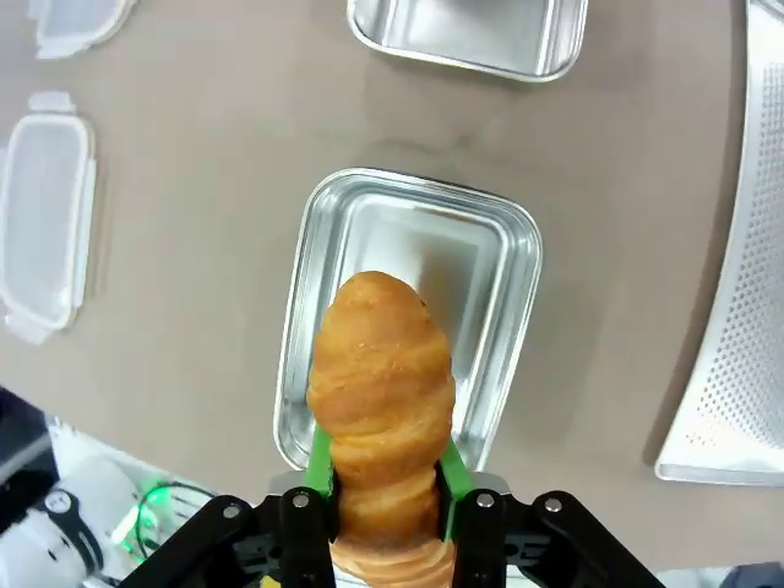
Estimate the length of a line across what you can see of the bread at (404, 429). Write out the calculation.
Actual span: about 3.3 cm
Edge pixels: (324, 429), (450, 429)
Span in pixels = 450 - 324 = 126 px
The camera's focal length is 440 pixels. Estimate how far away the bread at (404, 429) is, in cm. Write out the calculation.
Depth = focal length * actual span / span in pixels = 440 * 3.3 / 126 = 11.5 cm
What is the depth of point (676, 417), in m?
0.278
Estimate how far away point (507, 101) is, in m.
0.249
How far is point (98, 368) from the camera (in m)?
0.338
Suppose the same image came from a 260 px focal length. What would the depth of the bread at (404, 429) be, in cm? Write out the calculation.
Depth = focal length * actual span / span in pixels = 260 * 3.3 / 126 = 6.8 cm
